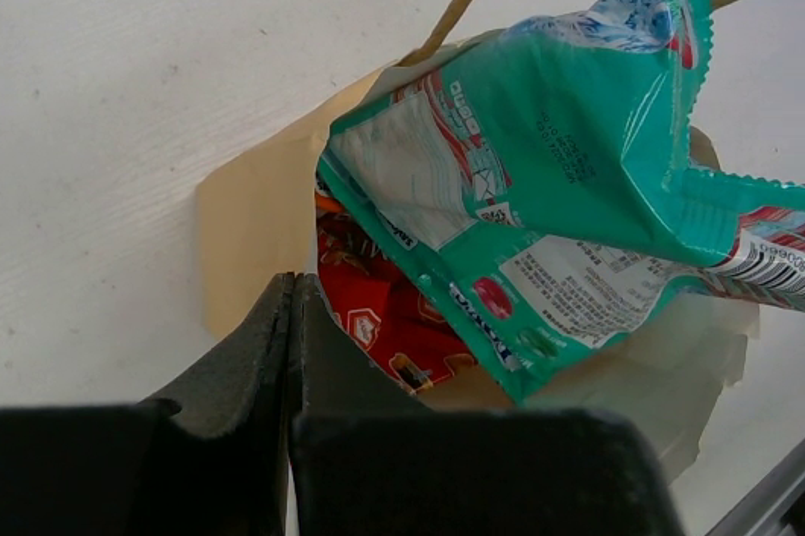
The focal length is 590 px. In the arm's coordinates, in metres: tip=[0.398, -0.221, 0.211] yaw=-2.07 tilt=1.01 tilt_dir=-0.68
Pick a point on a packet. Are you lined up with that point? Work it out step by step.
Packet: pixel (535, 152)
Where the gripper would land if lowered straight down: (223, 273)
Error right in the image ≈ 0.060 m
Error up in the image ≈ 0.033 m
Image right, in the arm's axes = (cos(yaw), sin(yaw)) = (cos(-2.07), sin(-2.07)) = (-0.479, -0.878)
Image up, in the arm's axes = (-sin(yaw), cos(yaw)) = (0.878, -0.479)
Move = error right · image right + error up · image up = 0.060 · (-0.479, -0.878) + 0.033 · (0.878, -0.479) = (0.000, -0.068) m
New position = tip + move = (0.398, -0.221) + (0.000, -0.068) = (0.398, -0.289) m
Distance to move = √(0.000² + (-0.068)²) = 0.068 m
Lined up (within 0.02 m)? 0.068 ≥ 0.02, so no
